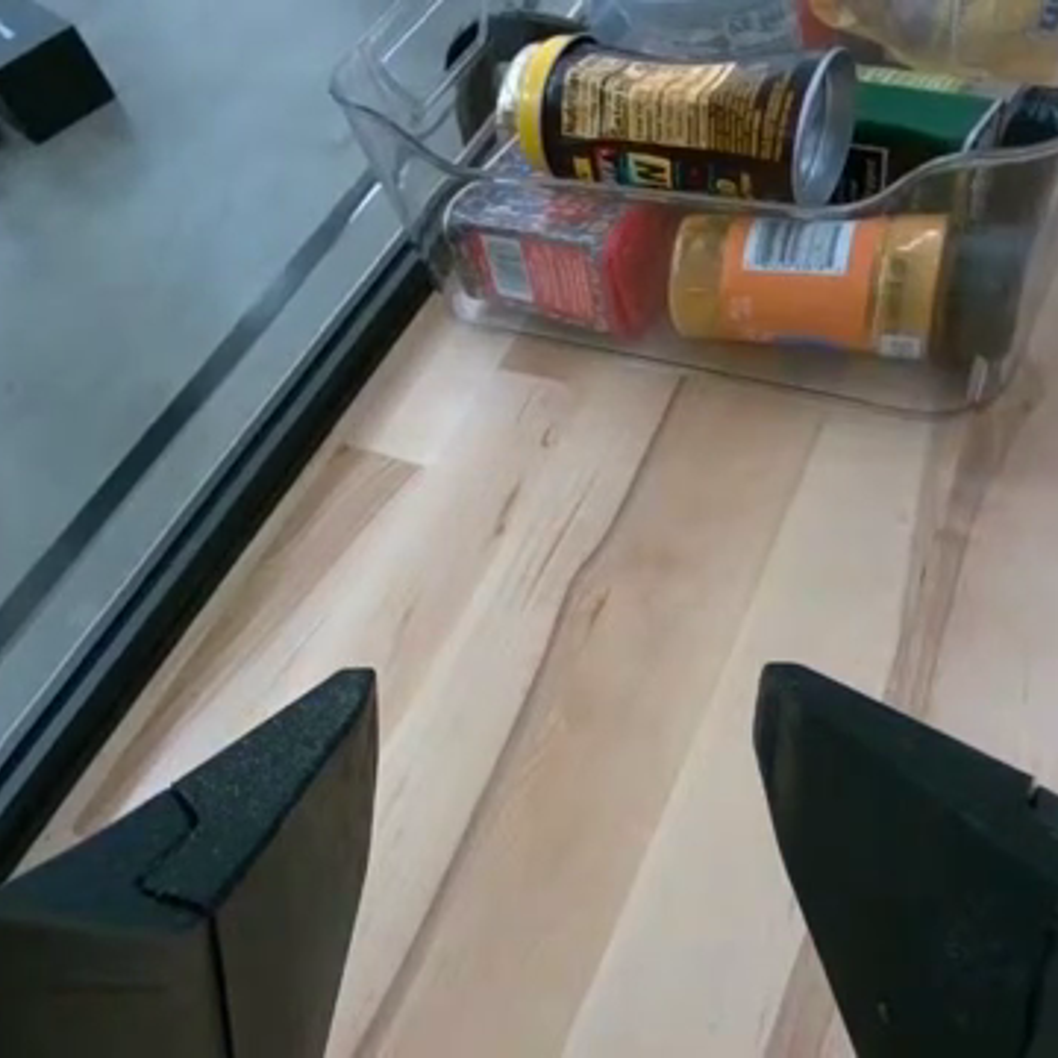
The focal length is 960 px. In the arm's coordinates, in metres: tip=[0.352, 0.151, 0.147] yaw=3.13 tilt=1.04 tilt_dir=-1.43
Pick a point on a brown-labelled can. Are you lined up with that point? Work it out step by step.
Brown-labelled can: at (730, 130)
Spot straight below the gripper: (697, 1015)
Offset right in the image ≈ 0.051 m
Offset up in the image ≈ 0.237 m
Image right, in the arm's axes = (cos(yaw), sin(yaw)) = (cos(3.13), sin(3.13)) = (-1.000, 0.012)
Image up, in the arm's axes = (-sin(yaw), cos(yaw)) = (-0.012, -1.000)
Move = offset right × image right + offset up × image up = 0.051 × (-1.000, 0.012) + 0.237 × (-0.012, -1.000) = (-0.054, -0.236) m
New position = tip + move = (0.352, 0.151) + (-0.054, -0.236) = (0.298, -0.085) m
Distance to move = √((-0.054)² + (-0.236)²) = 0.242 m
Lined up (within 0.02 m)? 0.242 ≥ 0.02, so no
